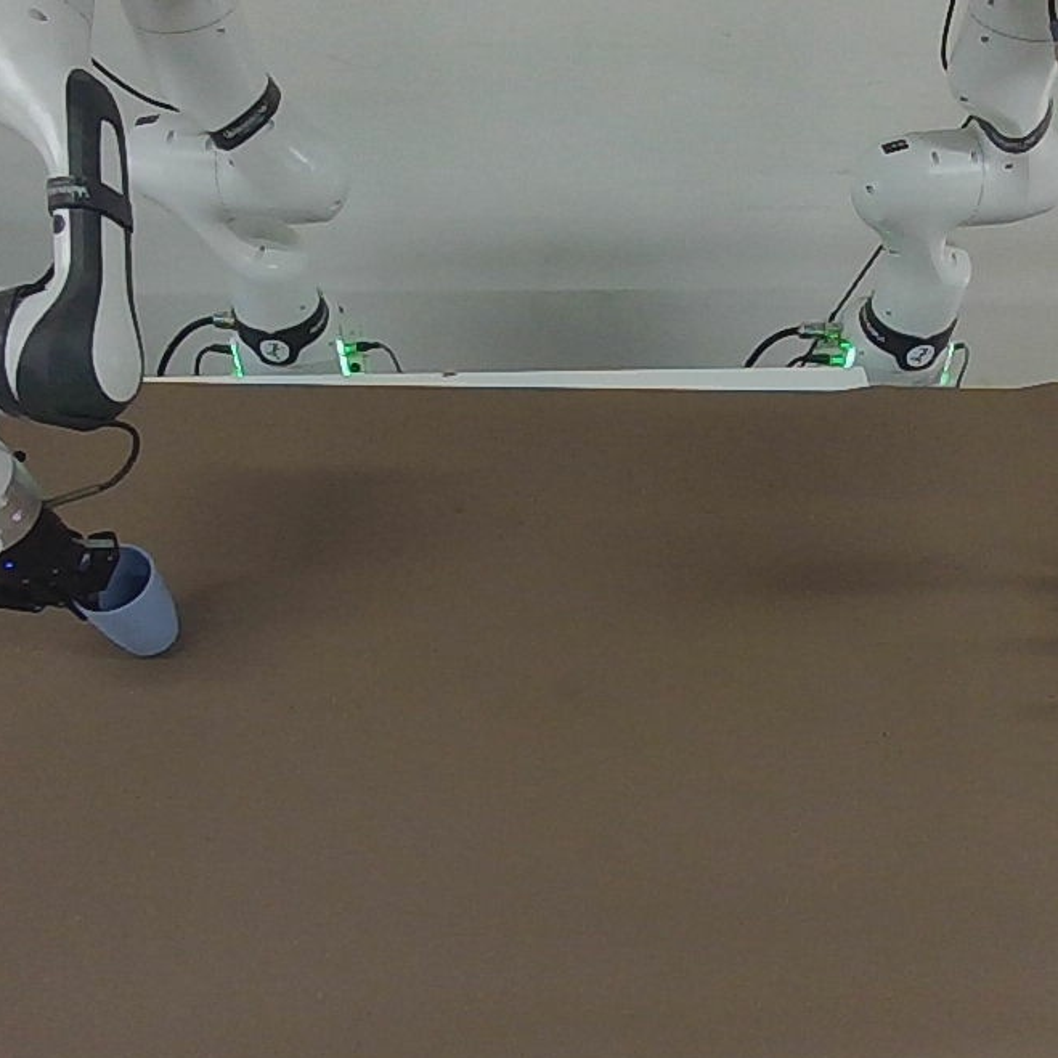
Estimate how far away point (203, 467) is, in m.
1.152
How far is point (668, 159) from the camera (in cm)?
167.8
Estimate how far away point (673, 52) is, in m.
1.530
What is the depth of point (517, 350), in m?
2.007
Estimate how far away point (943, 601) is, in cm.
105.3
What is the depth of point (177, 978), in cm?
82.6
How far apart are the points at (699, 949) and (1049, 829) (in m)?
0.346
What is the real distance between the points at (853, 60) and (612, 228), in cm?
47.3
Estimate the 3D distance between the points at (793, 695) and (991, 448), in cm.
43.5
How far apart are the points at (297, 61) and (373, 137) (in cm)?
15.6
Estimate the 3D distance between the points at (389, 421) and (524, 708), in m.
0.430
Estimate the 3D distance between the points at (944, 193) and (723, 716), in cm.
64.2
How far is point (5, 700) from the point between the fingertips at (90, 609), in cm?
13.0
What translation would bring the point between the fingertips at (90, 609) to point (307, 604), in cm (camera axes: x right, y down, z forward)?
18.4, -0.2, 9.0
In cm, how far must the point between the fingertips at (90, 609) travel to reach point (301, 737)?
23.8
